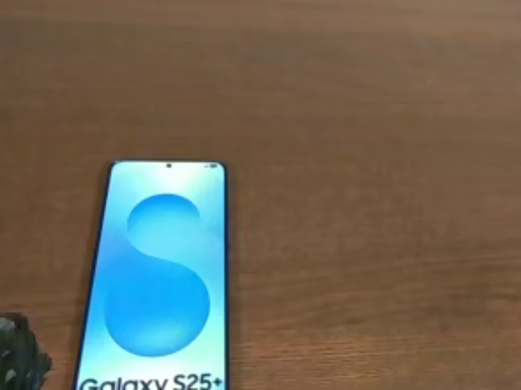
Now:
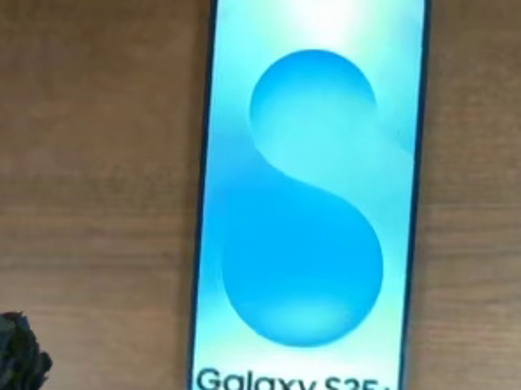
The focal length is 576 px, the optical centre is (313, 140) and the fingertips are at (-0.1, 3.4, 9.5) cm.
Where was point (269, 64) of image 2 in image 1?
[139, 201]
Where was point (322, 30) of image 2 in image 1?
[169, 185]
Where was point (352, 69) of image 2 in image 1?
[186, 202]
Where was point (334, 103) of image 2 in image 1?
[177, 218]
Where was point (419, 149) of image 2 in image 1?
[227, 237]
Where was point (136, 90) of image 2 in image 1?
[56, 224]
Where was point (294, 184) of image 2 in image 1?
[153, 260]
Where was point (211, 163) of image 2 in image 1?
[101, 253]
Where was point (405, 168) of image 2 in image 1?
[219, 247]
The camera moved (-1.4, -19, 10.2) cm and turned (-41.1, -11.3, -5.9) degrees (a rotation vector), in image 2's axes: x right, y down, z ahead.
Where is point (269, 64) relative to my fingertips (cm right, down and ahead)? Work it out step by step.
In image 1: (139, 201)
Lens distortion: small
Without the rotation = (139, 201) rotated by (41.1, 11.3, 5.9) degrees = (257, -274)
Shift in y = -274 - 64 = -338 px
Pixels from centre = -274 - 140 = -414 px
Depth = (focal length × move down - pixels from centre × move ahead) / shift = (576 × (-19) - (-414) × 10.2) / (-338) = (-10944 - (-4222.8)) / (-338) = -6721.2 / (-338) = 19.9 cm
Right of the camera = (x - centre x) × depth / focal length = (269 - 313) × 19.9 / 576 = -1.5 cm
Down from the camera = (y - centre y) × depth / focal length = (64 - 140) × 19.9 / 576 = -2.6 cm
From the fingertips = (right, down, depth) - fingertips = (-1.5, -2.6, 19.9) - (-0.1, 3.4, 9.5) = (-1.4, -6.0, 10.4) cm
Between the fingers? no
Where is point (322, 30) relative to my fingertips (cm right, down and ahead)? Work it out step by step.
In image 1: (169, 185)
Lens distortion: small
Without the rotation = (169, 185) rotated by (41.1, 11.3, 5.9) degrees = (291, -296)
Shift in y = -296 - 30 = -326 px
Pixels from centre = -296 - 140 = -436 px
Depth = (focal length × move down - pixels from centre × move ahead) / shift = (576 × (-19) - (-436) × 10.2) / (-326) = (-10944 - (-4447.2)) / (-326) = -6496.8 / (-326) = 19.9 cm
Right of the camera = (x - centre x) × depth / focal length = (322 - 313) × 19.9 / 576 = 0.3 cm
Down from the camera = (y - centre y) × depth / focal length = (30 - 140) × 19.9 / 576 = -3.8 cm
From the fingertips = (right, down, depth) - fingertips = (0.3, -3.8, 19.9) - (-0.1, 3.4, 9.5) = (0.4, -7.2, 10.4) cm
Between the fingers? no
